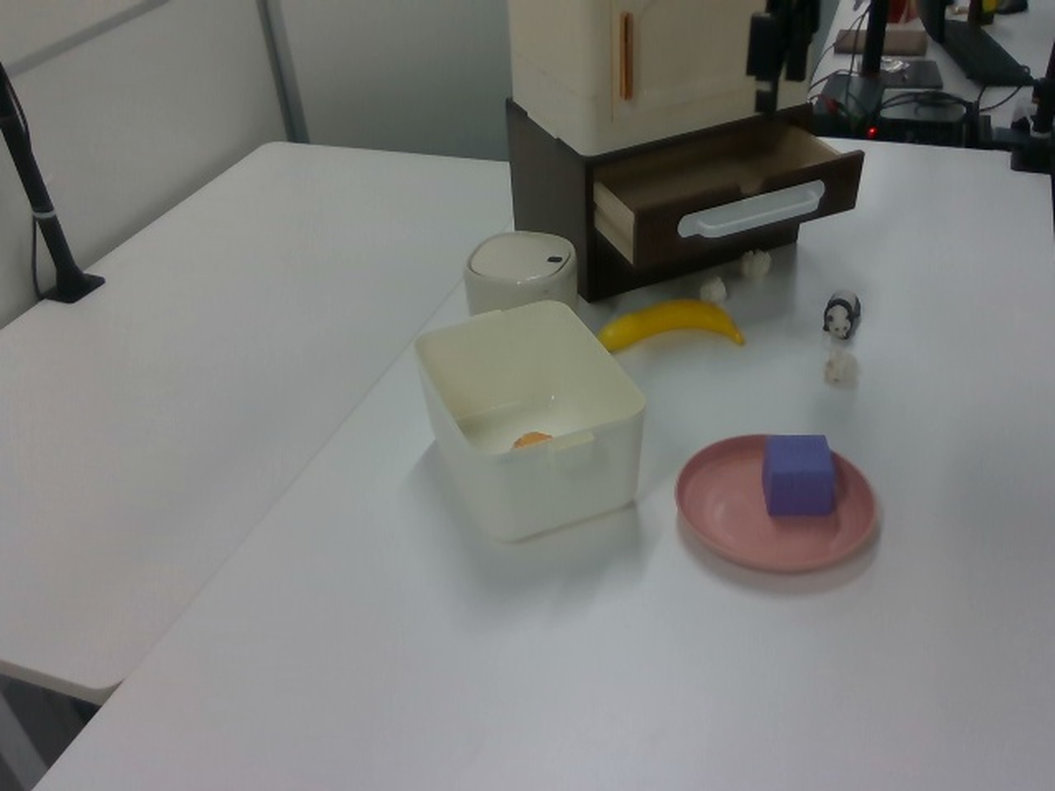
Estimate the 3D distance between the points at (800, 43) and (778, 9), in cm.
10.1
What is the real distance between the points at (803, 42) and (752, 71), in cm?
11.9
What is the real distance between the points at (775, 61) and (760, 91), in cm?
3.2
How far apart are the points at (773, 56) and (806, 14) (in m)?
0.078
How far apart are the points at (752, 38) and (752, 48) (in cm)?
0.9
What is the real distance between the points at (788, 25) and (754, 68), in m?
0.057
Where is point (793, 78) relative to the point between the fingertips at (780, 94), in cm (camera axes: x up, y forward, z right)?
2.6, 2.7, 2.1
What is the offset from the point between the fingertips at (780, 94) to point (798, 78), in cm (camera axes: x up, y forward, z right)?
2.5, 2.4, 2.6
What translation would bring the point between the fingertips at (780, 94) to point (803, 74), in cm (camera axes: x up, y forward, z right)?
2.7, 1.9, 3.0
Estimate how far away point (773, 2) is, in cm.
97.3
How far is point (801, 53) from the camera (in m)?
1.070
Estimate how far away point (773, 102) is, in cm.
101.9
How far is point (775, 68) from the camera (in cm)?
99.3
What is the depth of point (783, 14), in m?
0.974
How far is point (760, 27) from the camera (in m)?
0.962
